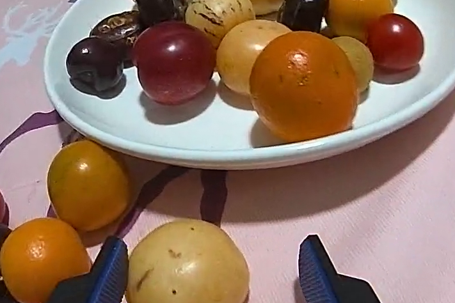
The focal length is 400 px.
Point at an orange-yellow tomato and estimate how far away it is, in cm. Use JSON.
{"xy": [88, 186], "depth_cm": 15.1}
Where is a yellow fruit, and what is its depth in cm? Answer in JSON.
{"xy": [187, 279], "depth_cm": 11.5}
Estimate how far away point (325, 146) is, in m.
0.131
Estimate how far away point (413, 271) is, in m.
0.125
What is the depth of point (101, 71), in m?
0.203
